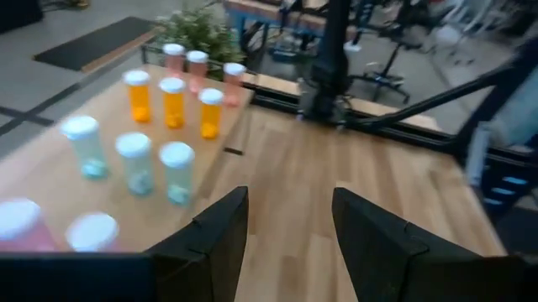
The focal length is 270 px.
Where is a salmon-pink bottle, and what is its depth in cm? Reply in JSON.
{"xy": [197, 57], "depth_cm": 39.3}
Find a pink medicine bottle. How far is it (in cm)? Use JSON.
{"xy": [172, 49], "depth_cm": 40.1}
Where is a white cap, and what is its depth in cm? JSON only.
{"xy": [92, 231], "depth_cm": 17.4}
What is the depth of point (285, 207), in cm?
48.0
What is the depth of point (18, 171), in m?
0.265
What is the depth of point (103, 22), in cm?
293.6
